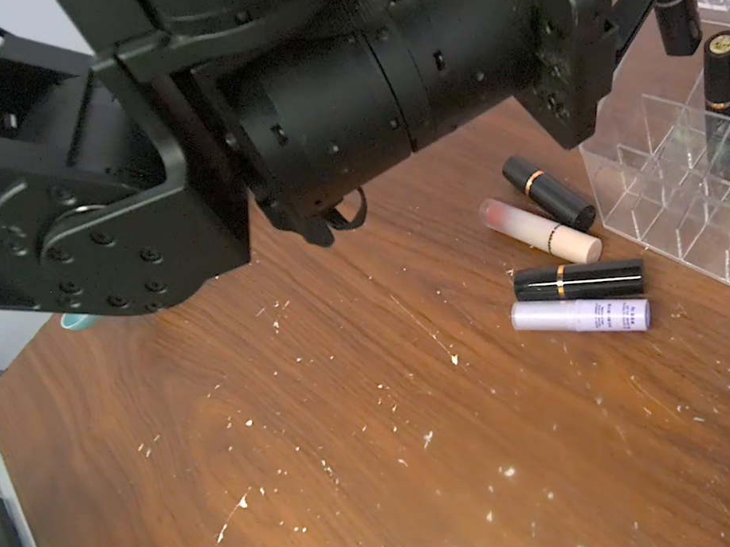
am i right that point column 21, row 116 is further from camera than the black lipstick at column 677, row 28
Return JSON.
Answer:
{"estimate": false}
Which is closer to where the photo was taken from, point column 729, row 60 or point column 264, row 296? Return JSON.
Answer:
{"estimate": "point column 729, row 60"}
please estimate depth for point column 229, row 72
(Unit: cm) Return JSON.
Answer:
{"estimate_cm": 18.3}
